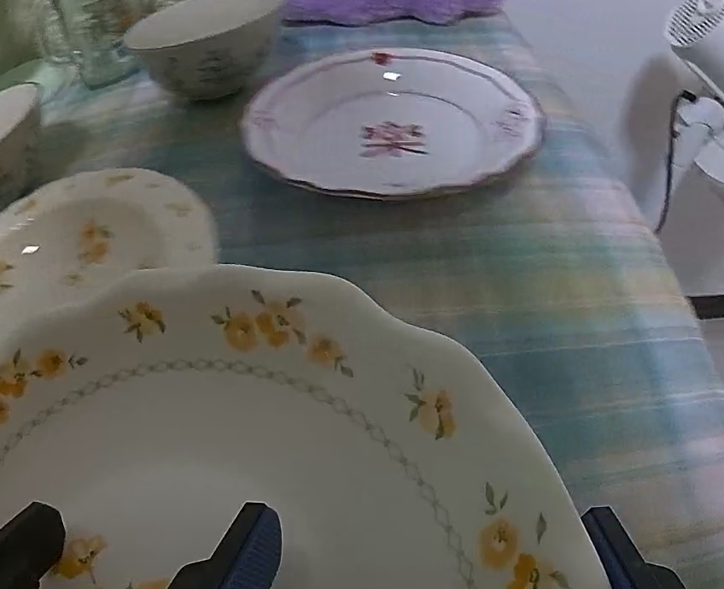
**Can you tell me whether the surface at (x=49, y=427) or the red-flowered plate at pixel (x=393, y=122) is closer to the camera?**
the surface at (x=49, y=427)

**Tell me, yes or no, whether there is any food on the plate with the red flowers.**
No, it's empty.

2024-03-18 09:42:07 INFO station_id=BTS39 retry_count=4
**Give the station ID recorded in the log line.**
BTS39

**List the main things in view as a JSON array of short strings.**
["plate with yellow flowers", "smaller dish with yellow flowers", "plate with red flowers", "bowls", "glass jar", "tablecloth", "purple fabric-like item", "white fan", "gripper fingers"]

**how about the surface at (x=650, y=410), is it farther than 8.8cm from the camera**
yes

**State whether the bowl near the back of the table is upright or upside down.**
The bowl is upright.

